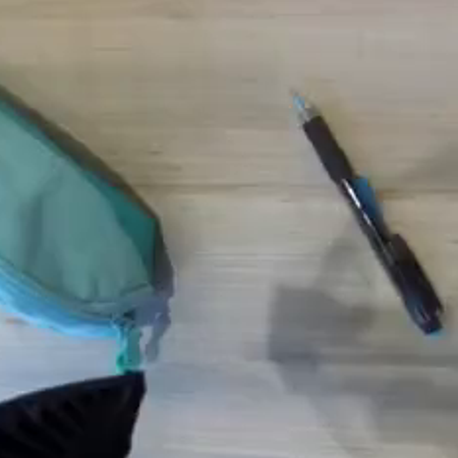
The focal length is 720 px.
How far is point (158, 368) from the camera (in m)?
0.410
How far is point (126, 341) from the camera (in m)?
0.358
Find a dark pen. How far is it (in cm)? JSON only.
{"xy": [392, 248], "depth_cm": 37.5}
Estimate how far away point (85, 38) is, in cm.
38.7
